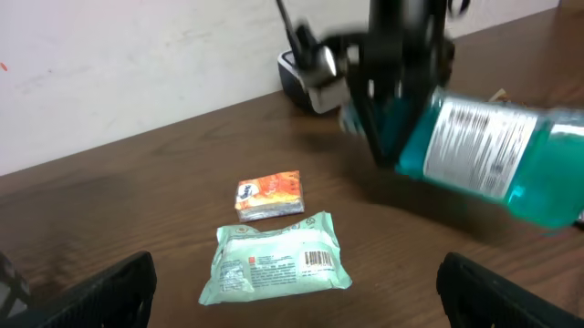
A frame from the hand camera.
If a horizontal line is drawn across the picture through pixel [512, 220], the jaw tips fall below it.
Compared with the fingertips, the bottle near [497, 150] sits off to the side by 14cm to the right.
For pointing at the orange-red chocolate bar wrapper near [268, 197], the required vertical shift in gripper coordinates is down.
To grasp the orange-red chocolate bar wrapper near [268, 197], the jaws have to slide left.
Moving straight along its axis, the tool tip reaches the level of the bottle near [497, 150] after 11cm.
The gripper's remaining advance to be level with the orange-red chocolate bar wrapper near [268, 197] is 20cm.
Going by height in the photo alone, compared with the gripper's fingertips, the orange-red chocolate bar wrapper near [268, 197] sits higher.
